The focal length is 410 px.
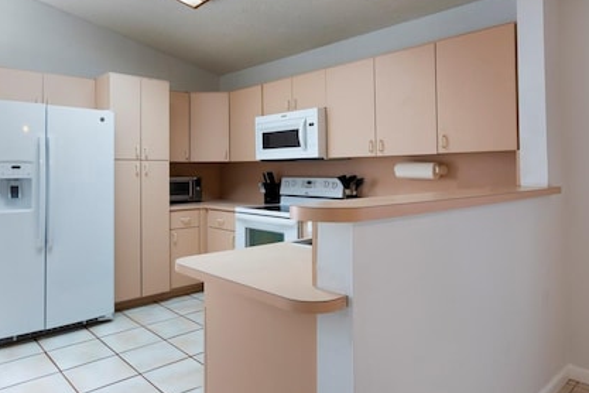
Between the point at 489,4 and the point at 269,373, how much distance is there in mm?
2654

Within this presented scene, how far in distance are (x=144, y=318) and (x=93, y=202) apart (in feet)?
3.36

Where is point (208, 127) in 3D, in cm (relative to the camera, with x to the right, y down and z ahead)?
(-90, -72, 416)

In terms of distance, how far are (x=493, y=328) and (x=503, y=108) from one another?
1309 mm

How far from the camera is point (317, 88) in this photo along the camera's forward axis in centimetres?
334

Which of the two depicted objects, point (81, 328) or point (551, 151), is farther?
point (81, 328)

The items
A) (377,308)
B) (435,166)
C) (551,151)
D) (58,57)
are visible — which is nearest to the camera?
(377,308)

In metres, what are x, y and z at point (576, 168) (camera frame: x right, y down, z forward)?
(1.57, -0.16, 2.39)

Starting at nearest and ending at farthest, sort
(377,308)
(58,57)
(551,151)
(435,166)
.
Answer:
(377,308), (551,151), (435,166), (58,57)

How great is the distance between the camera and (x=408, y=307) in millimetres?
1246

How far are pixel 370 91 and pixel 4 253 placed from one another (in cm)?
280

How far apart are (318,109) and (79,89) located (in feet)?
6.87

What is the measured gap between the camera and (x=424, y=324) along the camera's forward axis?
1.31 metres

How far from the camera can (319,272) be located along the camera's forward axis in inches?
44.9

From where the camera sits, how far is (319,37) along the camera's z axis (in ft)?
11.5

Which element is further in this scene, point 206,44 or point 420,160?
point 206,44

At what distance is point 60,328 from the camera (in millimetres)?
3076

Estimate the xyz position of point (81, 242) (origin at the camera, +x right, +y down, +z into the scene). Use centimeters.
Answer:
(-163, 34, 304)

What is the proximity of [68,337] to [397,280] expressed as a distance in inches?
107

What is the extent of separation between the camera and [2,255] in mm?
2684

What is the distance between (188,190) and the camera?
423 cm

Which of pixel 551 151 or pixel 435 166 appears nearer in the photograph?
pixel 551 151

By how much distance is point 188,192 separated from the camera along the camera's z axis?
4233 millimetres
